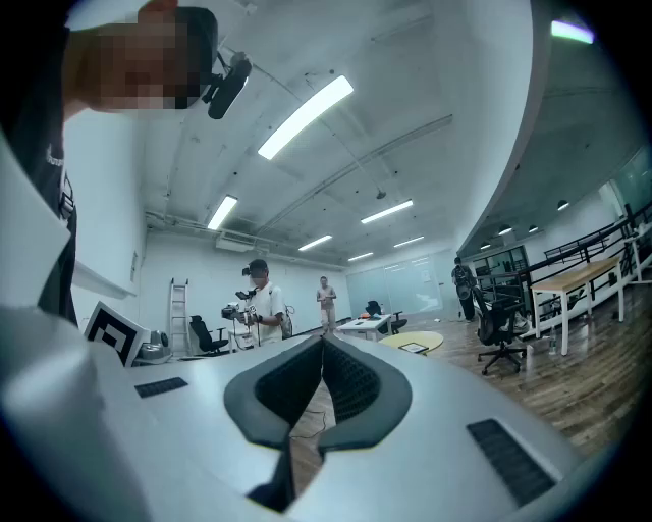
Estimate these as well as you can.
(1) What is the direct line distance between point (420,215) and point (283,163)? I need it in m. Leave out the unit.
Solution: 5.323
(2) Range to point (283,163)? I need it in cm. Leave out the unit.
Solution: 239.4
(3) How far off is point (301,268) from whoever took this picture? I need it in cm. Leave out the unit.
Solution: 630.6
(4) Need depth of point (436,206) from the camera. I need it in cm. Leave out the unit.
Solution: 468.2
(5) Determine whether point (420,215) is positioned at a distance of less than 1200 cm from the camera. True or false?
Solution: True.
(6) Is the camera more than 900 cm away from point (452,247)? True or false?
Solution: False.
